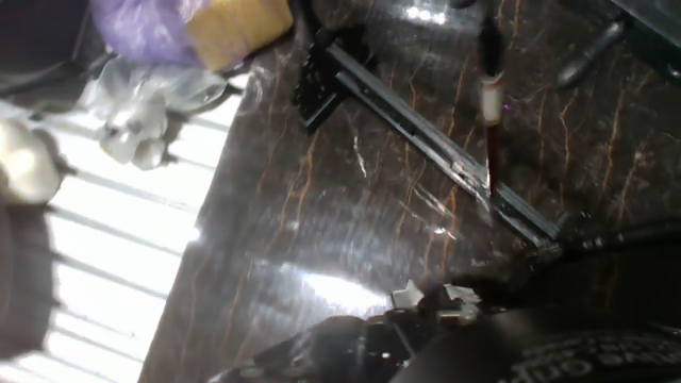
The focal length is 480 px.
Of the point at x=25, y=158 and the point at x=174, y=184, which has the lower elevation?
point at x=174, y=184

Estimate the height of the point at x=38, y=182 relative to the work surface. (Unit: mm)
25

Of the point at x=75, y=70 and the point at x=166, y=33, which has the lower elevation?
point at x=75, y=70

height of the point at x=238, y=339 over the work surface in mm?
0

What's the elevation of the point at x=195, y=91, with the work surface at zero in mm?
32

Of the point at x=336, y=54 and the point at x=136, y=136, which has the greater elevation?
point at x=336, y=54

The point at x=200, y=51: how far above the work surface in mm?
59

